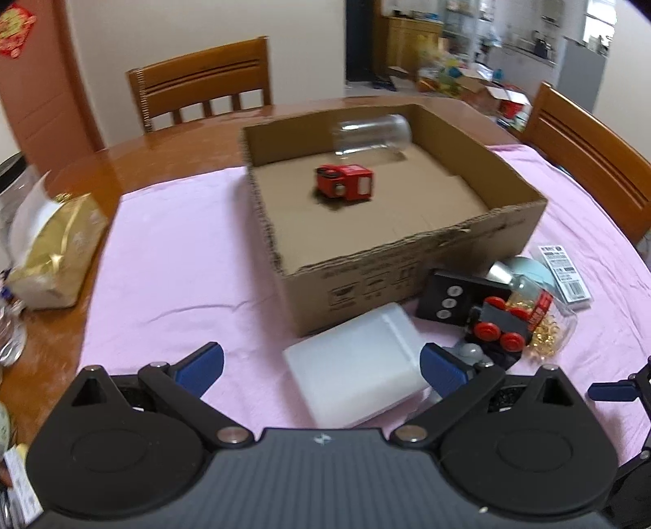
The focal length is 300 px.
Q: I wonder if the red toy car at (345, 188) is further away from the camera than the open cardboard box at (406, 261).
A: Yep.
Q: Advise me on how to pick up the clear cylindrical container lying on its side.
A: Grip it gently around its sides, since it could roll or crack.
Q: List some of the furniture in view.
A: Wooden table, wooden chairs, cabinet
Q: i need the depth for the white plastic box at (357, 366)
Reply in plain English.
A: Roughly 172mm.
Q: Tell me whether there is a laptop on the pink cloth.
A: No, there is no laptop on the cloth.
